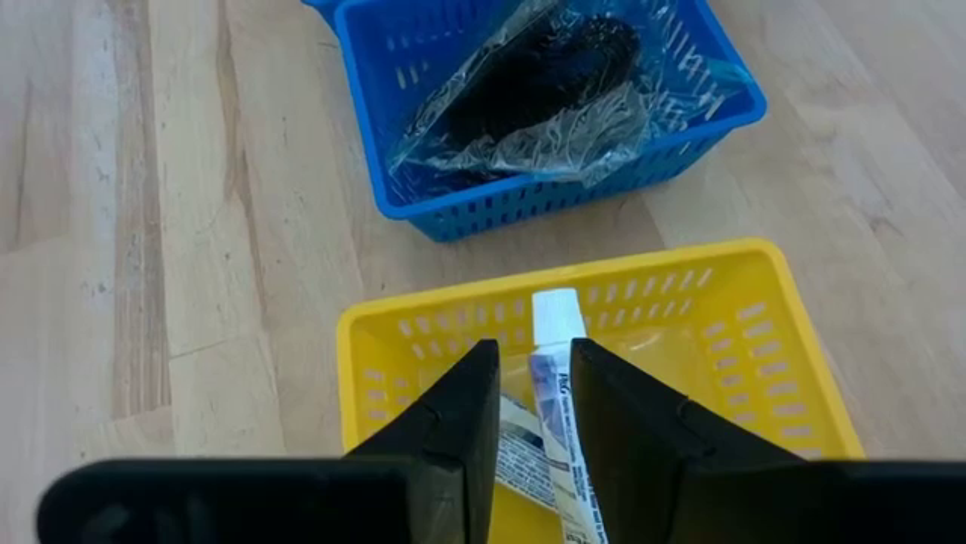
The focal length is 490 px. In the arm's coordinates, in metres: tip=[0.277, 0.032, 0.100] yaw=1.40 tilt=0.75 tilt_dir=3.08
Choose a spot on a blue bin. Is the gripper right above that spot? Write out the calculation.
Blue bin: pixel (538, 112)
Going straight down, the gripper lands at: (534, 390)
Offset right in the picture ≈ 0.005 m
Offset up in the picture ≈ 0.103 m
Picture right, in the arm's axes = (cos(yaw), sin(yaw)) = (cos(1.40), sin(1.40)) = (0.170, 0.985)
Picture up, in the arm's axes = (-sin(yaw), cos(yaw)) = (-0.985, 0.170)
Move = offset right · picture right + offset up · picture up = 0.005 · (0.170, 0.985) + 0.103 · (-0.985, 0.170) = (-0.101, 0.022) m
Goal = tip + move = (0.277, 0.032) + (-0.101, 0.022) = (0.176, 0.054) m
Length of the move = √((-0.101)² + 0.022²) = 0.103 m
Lined up (within 0.02 m)? 0.103 ≥ 0.02, so no
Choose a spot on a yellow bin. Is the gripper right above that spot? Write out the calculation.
Yellow bin: pixel (606, 327)
Going straight down, the gripper lands at: (534, 390)
Offset right in the picture ≈ 0.030 m
Offset up in the picture ≈ 0.033 m
Picture right, in the arm's axes = (cos(yaw), sin(yaw)) = (cos(1.40), sin(1.40)) = (0.170, 0.985)
Picture up, in the arm's axes = (-sin(yaw), cos(yaw)) = (-0.985, 0.170)
Move = offset right · picture right + offset up · picture up = 0.030 · (0.170, 0.985) + 0.033 · (-0.985, 0.170) = (-0.027, 0.035) m
Goal = tip + move = (0.277, 0.032) + (-0.027, 0.035) = (0.250, 0.067) m
Length of the move = √((-0.027)² + 0.035²) = 0.044 m
Lined up (within 0.02 m)? 0.044 ≥ 0.02, so no
